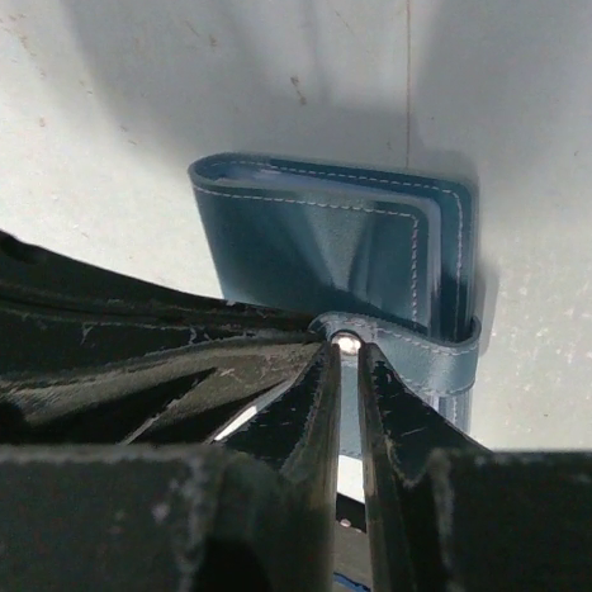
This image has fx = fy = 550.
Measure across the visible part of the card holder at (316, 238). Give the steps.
Physical size ≈ 7.7 cm
Edges: (217, 274), (476, 306)
Size in the image = sqrt((476 - 217)^2 + (306 - 274)^2) = 261 px
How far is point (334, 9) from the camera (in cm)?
12.2
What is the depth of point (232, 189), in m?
0.144
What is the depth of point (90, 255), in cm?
22.5
